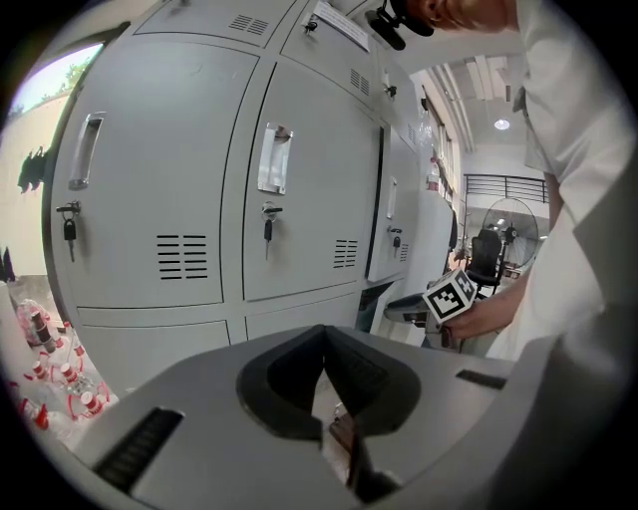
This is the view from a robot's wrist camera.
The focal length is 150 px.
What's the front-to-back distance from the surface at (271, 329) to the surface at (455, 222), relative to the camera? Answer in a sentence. The surface at (455, 222) is 1.564 m farther back.
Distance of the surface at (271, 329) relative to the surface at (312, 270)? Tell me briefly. Roughly 0.133 m.
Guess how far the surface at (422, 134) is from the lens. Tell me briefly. Depth: 0.504 m.
